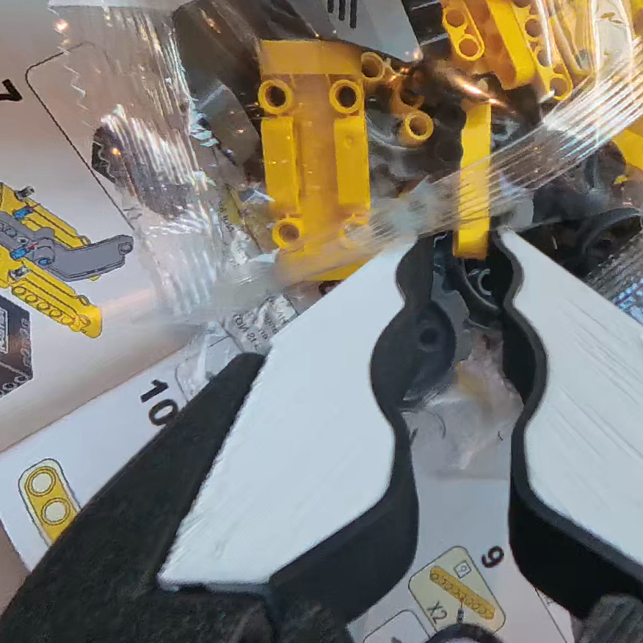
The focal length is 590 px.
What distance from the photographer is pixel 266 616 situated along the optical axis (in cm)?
6.6

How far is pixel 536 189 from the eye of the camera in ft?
0.399

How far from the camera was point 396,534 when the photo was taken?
0.072 metres

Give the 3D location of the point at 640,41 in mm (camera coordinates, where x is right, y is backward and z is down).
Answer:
(67, -110, -59)

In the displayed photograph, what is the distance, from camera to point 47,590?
0.072 meters

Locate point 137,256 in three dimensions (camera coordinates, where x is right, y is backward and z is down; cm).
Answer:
(-4.2, -15.9, -1.6)

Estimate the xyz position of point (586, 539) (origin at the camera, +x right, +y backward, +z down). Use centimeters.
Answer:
(3.0, -6.3, 2.5)

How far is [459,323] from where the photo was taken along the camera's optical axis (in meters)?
0.140

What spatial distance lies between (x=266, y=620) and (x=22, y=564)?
13.9cm

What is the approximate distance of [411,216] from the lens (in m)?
0.126

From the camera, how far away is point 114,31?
0.114 meters

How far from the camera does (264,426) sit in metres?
0.086

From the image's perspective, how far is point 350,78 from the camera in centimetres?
12.5
